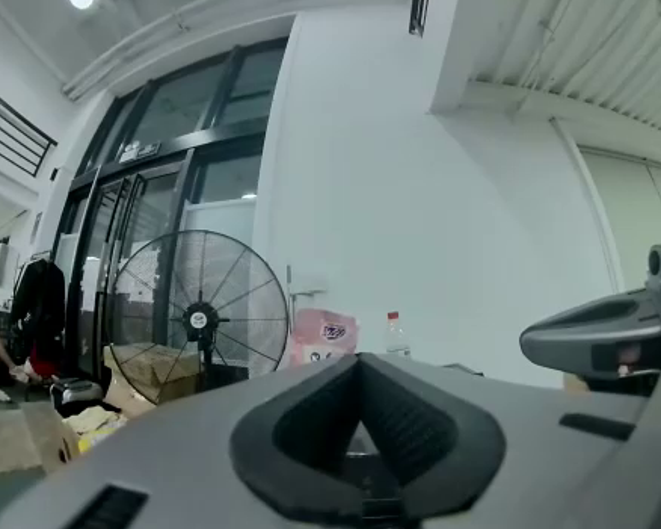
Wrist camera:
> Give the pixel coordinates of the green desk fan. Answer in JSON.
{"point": null}
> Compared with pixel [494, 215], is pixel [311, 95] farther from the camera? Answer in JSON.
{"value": true}
